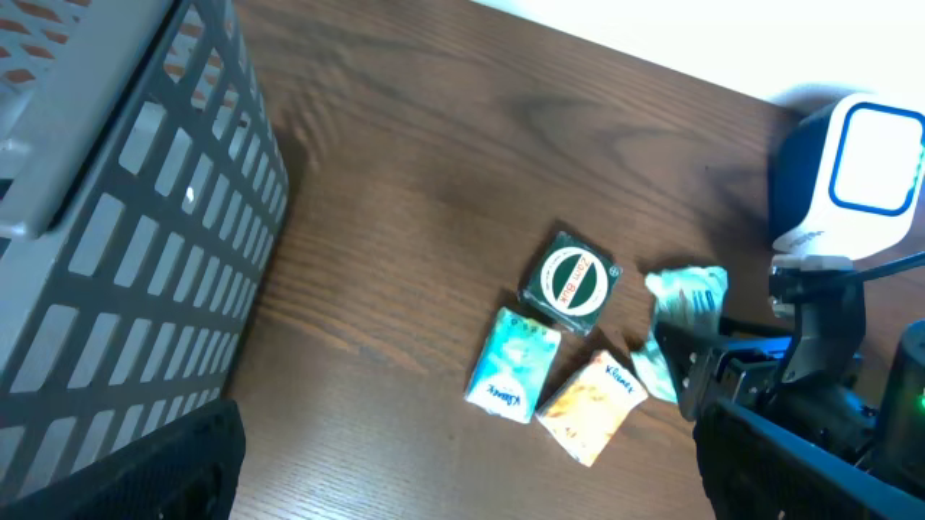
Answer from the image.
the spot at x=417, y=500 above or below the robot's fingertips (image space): below
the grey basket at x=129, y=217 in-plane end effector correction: 114mm to the left / 16mm up
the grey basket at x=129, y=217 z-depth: 158mm
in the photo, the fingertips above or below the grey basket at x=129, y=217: below
